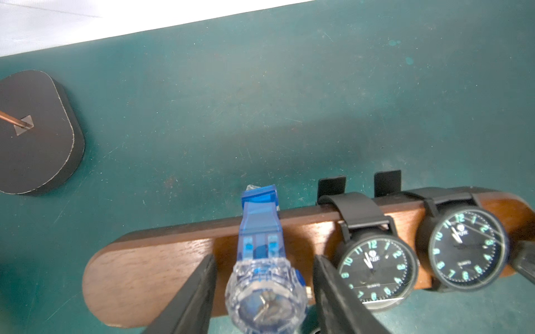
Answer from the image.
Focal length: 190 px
The end black watch at [461, 235]: how far above or below the gripper axis, as the wrist camera sees it (cm)? Digits only. Use signs: + is up. +1.6
Operator question: how far should I jog the arm left/right and up/down to center on the wooden stand at [136, 273] (cm)? Digits only. Positive means right and up. -6.7, -0.6
Find the depth of the translucent blue-strapped watch at [266, 299]. [cm] Digits only. 7.3
L/R offset to the end black watch at [461, 235] from the tips (cm)? Digits only. Use signs: + is right. +9.6
